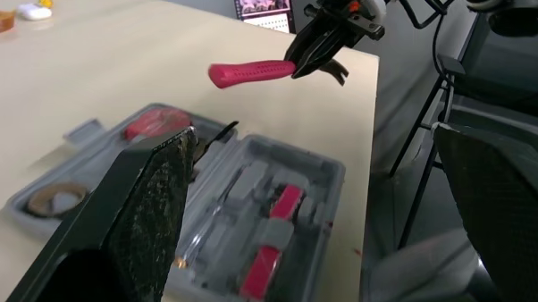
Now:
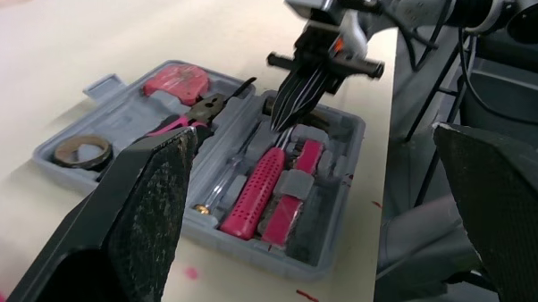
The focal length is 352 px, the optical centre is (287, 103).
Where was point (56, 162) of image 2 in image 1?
[30, 212]
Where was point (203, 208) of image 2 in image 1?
[181, 261]
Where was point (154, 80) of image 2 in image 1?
[136, 124]
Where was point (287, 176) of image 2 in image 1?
[267, 224]
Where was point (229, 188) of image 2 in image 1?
[208, 239]
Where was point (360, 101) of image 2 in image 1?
[341, 144]
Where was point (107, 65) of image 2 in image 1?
[88, 110]
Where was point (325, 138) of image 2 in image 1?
[306, 184]
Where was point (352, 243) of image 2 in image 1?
[332, 295]
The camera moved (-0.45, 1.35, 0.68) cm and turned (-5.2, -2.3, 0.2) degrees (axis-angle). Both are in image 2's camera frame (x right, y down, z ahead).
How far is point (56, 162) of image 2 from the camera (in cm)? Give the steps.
In image 1: (30, 212)
Lens distortion: too large to triangulate
Depth by eye: about 26.9 cm
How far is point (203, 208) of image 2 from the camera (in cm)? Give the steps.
In image 1: (181, 261)
Lens distortion: small
Without the rotation = (181, 261) rotated by (5.2, 2.3, -0.2) degrees = (200, 223)
Parallax in y = 223 - 208 = 15 px
Pixels from centre = 223 - 103 = 120 px
Depth = (focal length * move down - pixels from centre * move ahead) / parallax = (352 * 1.35 - 120 * 0.68) / 15 = (475.2 - 81.6) / 15 = 393.6 / 15 = 26.2 cm
